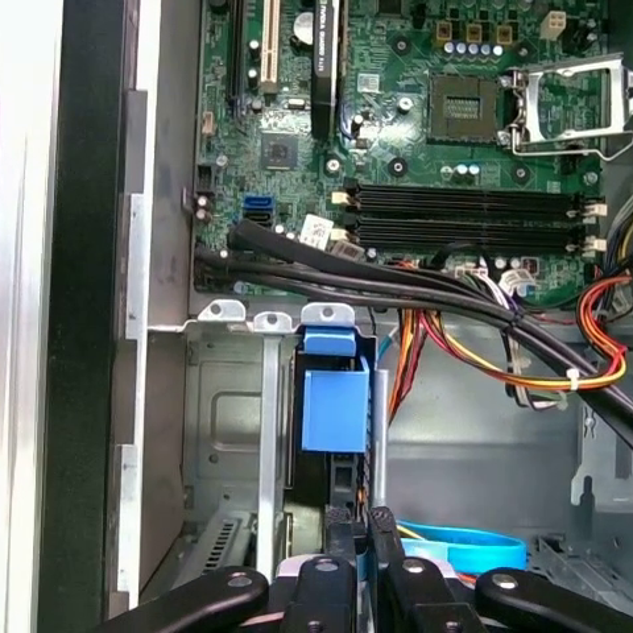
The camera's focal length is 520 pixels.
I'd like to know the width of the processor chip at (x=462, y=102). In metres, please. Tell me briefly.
To grasp the processor chip at (x=462, y=102), the gripper must open about 0.041 metres.

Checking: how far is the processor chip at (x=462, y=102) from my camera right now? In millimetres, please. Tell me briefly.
The camera sees the processor chip at (x=462, y=102) at a depth of 315 millimetres.

